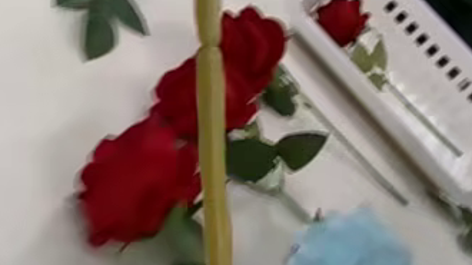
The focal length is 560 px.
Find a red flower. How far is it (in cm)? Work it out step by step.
Location: (345, 16)
Edge pixels: (328, 1), (360, 34)
Span in pixels = √((360 - 328)² + (34 - 1)²) = 46 px
Physical span ≈ 6.6 cm
Depth = focal length · physical span / span in pixels = 560 · 6.6 / 46 = 80.3 cm
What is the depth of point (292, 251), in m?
0.474
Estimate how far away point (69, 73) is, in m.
0.443
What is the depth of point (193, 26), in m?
0.639
